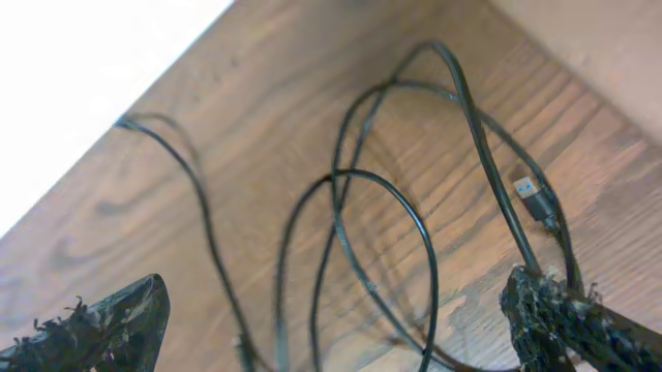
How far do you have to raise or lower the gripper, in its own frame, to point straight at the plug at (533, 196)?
1.2 in down

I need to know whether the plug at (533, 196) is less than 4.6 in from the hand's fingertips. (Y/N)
N

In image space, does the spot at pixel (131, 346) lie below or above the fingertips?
below

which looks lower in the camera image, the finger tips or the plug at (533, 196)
the finger tips

